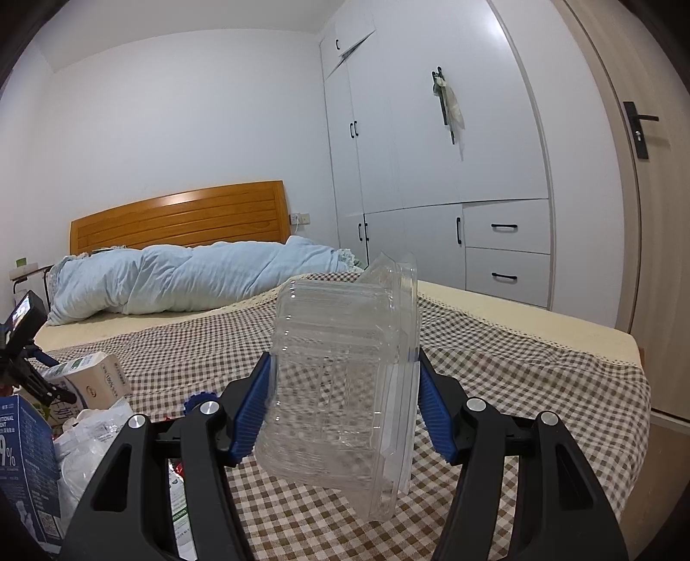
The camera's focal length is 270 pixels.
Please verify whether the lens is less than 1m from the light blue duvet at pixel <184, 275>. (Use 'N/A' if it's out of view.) Yes
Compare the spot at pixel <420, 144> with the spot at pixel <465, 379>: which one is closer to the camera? The spot at pixel <465, 379>
